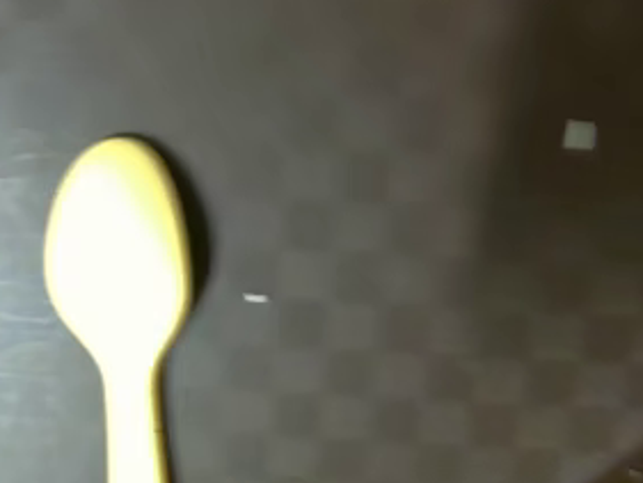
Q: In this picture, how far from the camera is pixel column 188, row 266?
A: 17.6 centimetres.
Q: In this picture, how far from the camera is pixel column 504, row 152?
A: 17.5 centimetres.
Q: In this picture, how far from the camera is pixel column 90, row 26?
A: 16.3 centimetres.
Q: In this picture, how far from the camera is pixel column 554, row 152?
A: 17.5 centimetres.
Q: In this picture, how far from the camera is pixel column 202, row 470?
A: 19.1 centimetres.
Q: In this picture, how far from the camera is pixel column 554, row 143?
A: 17.5 centimetres.
